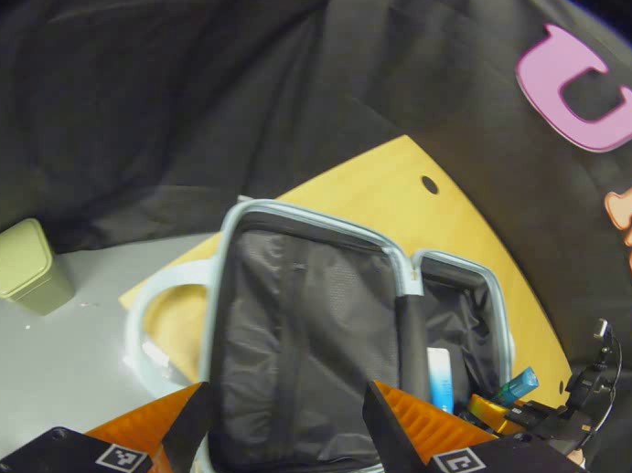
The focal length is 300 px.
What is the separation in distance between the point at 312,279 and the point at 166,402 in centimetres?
21.1

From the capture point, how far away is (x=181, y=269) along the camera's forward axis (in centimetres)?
22.7

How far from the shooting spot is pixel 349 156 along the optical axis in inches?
34.72

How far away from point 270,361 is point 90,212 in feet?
2.653

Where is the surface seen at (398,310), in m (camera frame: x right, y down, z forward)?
(0.092, 0.091, 0.304)

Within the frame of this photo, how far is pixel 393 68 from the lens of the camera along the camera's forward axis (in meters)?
0.621

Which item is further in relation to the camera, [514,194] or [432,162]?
[432,162]

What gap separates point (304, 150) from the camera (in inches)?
37.33

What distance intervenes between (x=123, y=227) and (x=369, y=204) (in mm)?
799

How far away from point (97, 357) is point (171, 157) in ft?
2.396

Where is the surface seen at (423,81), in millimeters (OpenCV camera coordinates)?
(268, -441, 596)

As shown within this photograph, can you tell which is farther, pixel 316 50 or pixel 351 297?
pixel 316 50

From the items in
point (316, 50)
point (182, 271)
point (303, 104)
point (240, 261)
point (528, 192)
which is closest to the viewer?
point (182, 271)

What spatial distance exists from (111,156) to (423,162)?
0.776 m

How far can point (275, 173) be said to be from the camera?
1.063 m

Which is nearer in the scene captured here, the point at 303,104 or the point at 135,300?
the point at 135,300

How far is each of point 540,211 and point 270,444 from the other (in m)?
0.753

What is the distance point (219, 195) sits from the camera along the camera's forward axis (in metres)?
1.014

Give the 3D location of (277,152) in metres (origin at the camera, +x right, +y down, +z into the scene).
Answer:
(-0.130, -0.344, 0.995)

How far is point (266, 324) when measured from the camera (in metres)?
0.248

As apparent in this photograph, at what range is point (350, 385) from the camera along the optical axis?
9.61 inches

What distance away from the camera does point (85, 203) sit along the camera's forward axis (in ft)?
2.078

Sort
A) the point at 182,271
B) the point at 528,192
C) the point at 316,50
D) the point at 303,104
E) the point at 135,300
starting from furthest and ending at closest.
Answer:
the point at 303,104 > the point at 316,50 > the point at 528,192 > the point at 182,271 > the point at 135,300
